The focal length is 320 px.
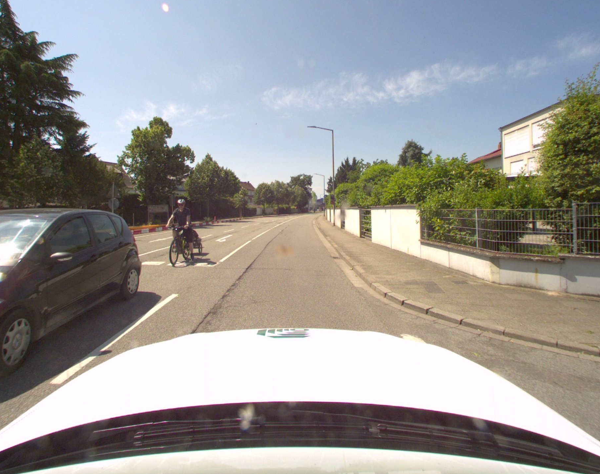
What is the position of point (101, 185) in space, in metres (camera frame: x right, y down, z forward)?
(-18.18, -4.65, 27.74)

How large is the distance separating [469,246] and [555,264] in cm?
167

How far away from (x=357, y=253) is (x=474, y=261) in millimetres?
4254

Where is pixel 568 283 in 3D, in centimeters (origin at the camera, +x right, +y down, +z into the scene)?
(444, 75, 574)

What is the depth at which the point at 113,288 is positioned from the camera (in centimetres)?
508

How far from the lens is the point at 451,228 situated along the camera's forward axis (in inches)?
337

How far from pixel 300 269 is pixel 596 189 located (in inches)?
237

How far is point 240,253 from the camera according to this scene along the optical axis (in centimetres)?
1152

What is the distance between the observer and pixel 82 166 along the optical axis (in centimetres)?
2663

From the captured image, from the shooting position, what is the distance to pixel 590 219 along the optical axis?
5778 millimetres

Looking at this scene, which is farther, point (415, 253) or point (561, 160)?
point (415, 253)

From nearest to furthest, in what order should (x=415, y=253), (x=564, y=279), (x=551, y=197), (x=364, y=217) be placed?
(x=564, y=279) → (x=551, y=197) → (x=415, y=253) → (x=364, y=217)

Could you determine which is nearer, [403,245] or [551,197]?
[551,197]

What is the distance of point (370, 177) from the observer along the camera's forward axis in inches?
634

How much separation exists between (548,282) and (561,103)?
3.38 metres

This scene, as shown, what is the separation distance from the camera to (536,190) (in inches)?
265

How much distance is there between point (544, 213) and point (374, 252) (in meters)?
5.14

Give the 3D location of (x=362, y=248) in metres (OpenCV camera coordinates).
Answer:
(2.30, 0.39, 12.30)

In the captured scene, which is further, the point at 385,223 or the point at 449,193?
the point at 385,223

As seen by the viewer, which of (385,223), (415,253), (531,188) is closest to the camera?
(531,188)

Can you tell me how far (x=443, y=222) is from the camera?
8.50 m

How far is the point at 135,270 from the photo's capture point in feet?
18.6

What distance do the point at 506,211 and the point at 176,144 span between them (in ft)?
110
